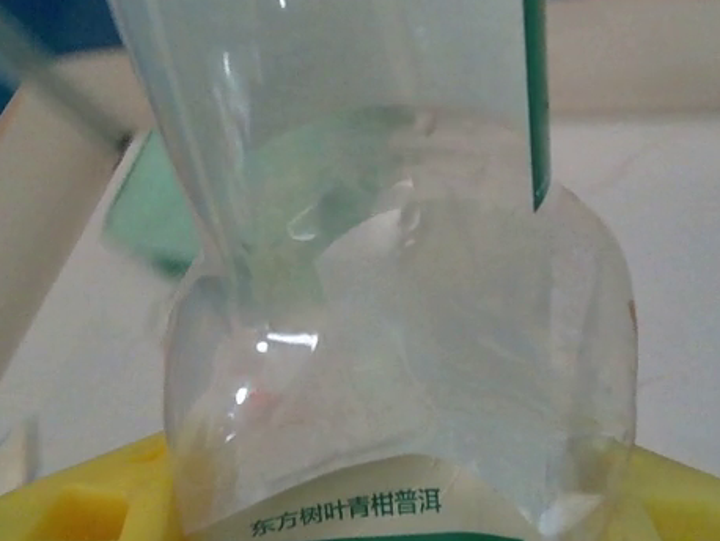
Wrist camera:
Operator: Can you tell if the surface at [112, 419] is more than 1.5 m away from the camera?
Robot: No.
